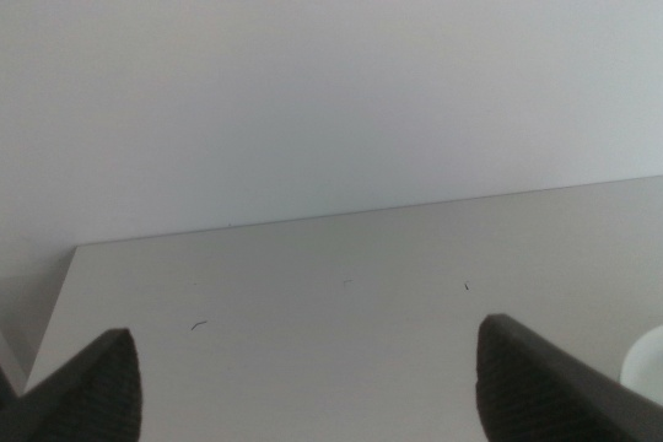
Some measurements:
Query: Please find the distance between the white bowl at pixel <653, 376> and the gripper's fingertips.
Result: approx. 17.1 inches
